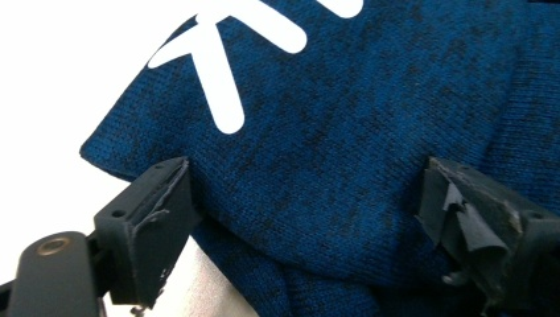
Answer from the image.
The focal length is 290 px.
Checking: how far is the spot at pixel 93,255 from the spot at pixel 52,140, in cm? approx 10.1 centimeters
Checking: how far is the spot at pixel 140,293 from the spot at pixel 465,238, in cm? approx 8.3 centimeters
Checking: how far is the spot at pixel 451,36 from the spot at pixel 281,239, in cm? approx 10.2 centimeters
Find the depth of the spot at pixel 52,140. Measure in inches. 5.3 inches.
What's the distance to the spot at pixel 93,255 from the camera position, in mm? Its depth is about 65 millimeters.
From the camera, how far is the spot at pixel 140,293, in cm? Somewhere near 6.8 centimeters.
